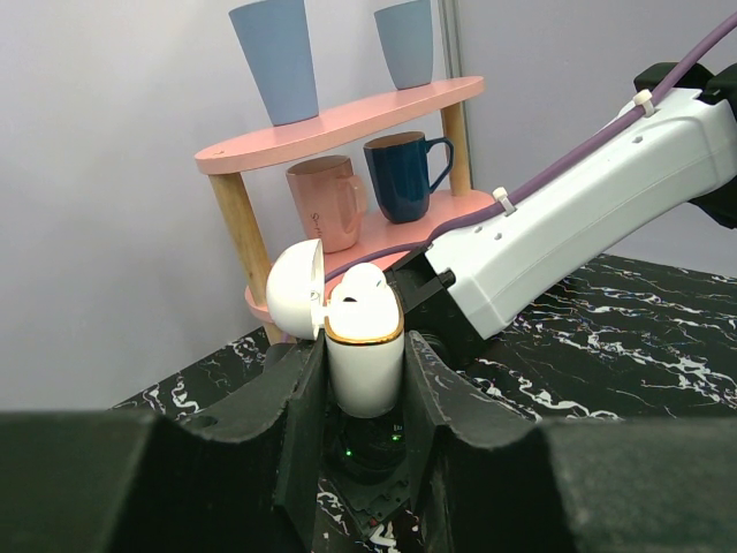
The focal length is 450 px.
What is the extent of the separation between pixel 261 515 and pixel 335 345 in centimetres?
6.1

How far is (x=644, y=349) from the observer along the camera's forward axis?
1.955 feet

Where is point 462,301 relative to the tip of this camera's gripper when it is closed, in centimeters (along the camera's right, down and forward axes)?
(5.6, -0.7, 11.6)

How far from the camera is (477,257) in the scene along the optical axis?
0.265m

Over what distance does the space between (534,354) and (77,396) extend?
68.8cm

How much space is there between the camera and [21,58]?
0.542m

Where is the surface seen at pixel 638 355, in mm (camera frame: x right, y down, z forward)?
(354, 98, 587)

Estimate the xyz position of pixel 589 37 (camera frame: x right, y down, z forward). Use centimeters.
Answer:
(37.9, -42.1, 76.8)

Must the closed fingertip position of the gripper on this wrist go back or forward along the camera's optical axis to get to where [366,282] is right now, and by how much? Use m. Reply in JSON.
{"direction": "back", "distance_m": 0.019}

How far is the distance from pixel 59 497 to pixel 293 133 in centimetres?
45.3

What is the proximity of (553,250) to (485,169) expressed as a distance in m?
0.837

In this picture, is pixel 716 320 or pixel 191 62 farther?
pixel 191 62

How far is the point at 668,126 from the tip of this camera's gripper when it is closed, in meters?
0.215

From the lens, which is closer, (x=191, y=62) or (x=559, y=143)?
(x=191, y=62)

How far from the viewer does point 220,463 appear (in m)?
0.046

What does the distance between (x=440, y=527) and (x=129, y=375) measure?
78.0cm

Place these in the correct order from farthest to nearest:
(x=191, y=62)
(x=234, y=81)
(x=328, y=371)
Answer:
(x=234, y=81), (x=191, y=62), (x=328, y=371)

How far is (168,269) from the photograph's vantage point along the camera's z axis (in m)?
0.721

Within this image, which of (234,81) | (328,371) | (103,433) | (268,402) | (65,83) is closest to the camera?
(103,433)

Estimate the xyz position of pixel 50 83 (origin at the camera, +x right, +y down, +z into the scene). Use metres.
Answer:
(-0.407, -0.251, 0.565)

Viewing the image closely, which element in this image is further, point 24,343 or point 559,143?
point 559,143

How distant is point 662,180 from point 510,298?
10.7 cm

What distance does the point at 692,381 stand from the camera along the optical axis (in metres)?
0.531

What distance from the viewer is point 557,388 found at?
1.850 ft

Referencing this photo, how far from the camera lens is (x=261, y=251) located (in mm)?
474

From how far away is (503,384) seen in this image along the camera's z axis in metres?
0.591

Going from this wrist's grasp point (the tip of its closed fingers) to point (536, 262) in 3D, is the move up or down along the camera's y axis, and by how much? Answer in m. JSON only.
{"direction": "up", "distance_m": 0.030}
